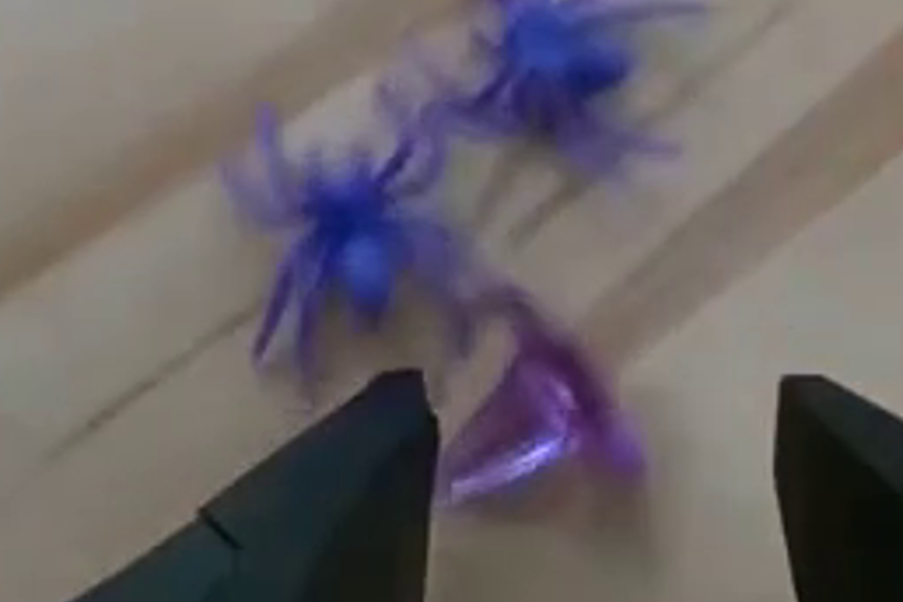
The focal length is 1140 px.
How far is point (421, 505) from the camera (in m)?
0.096
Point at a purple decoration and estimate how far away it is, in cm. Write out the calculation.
Location: (551, 421)
Opposite edges: (517, 292), (541, 472)
Apparent size = √((541 − 517)² + (472 − 292)²) = 182 px
Real size ≈ 2.0 cm
Depth = focal length × real size ÷ apparent size = 1140 × 2.0 ÷ 182 = 12.5 cm
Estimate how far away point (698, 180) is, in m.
0.131
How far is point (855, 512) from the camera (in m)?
0.083
